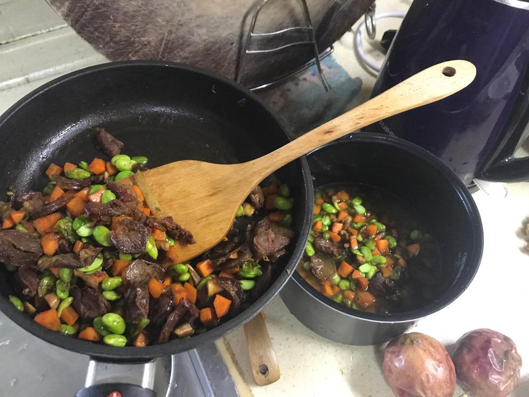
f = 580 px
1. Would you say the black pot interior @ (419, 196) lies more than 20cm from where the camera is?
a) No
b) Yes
b) Yes
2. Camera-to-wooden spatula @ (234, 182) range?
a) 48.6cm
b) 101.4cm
a) 48.6cm
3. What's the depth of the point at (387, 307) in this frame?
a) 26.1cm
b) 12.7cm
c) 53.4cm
c) 53.4cm
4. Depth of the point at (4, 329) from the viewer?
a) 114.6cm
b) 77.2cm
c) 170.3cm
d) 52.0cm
d) 52.0cm
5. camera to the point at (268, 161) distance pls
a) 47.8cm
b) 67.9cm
a) 47.8cm
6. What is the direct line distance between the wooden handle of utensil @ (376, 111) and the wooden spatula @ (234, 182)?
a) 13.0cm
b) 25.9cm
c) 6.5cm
a) 13.0cm
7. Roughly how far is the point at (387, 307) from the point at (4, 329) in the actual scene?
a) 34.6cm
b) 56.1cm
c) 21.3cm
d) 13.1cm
a) 34.6cm
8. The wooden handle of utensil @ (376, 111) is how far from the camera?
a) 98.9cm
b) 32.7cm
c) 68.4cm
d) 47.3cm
d) 47.3cm
